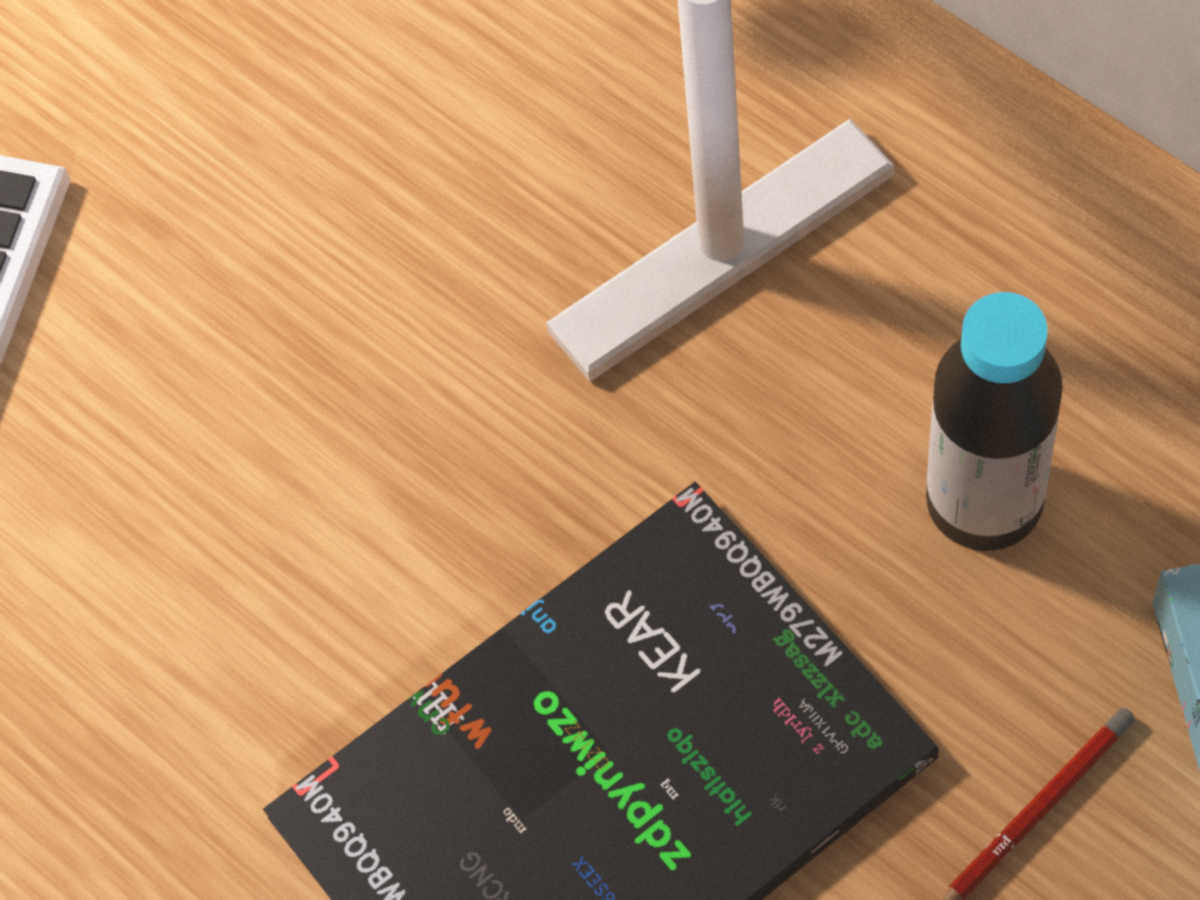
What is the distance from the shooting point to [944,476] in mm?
1074

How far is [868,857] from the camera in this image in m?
1.064

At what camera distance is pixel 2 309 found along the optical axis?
118.0 cm

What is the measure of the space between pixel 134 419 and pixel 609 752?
254 mm

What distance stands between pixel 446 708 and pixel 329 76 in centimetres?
30.9

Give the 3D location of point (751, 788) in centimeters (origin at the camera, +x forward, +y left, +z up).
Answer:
(106.7, -5.8, -12.9)

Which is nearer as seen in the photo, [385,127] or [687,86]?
[687,86]

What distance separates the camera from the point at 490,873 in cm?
106.0

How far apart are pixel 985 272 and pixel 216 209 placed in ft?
1.086

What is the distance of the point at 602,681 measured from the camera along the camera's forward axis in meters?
1.090

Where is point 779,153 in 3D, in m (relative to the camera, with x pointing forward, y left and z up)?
(1.202, -0.077, 0.127)

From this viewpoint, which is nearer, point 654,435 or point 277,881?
point 277,881

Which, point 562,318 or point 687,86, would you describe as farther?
point 562,318

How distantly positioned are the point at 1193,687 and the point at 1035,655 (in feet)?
0.227

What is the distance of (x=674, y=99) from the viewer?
1.217 metres

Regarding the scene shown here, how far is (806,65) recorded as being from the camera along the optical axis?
1.220m

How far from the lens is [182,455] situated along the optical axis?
3.806 feet

